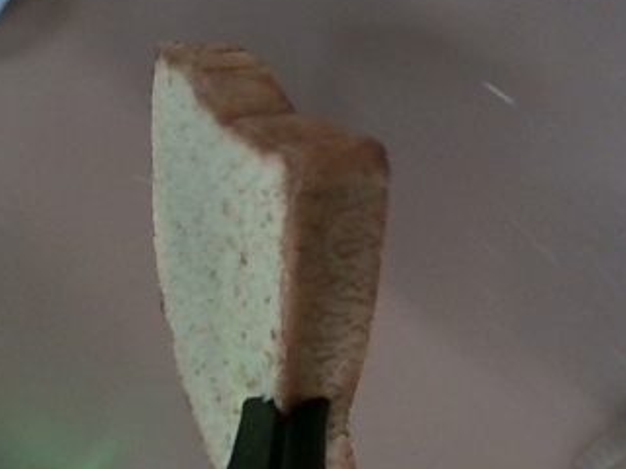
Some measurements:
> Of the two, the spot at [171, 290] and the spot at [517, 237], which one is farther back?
The spot at [517, 237]
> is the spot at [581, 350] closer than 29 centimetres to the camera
No
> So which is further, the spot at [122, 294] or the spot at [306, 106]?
The spot at [122, 294]
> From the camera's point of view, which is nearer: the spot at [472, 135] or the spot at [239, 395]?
The spot at [239, 395]
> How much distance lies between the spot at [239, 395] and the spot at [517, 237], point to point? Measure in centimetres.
26.5 centimetres
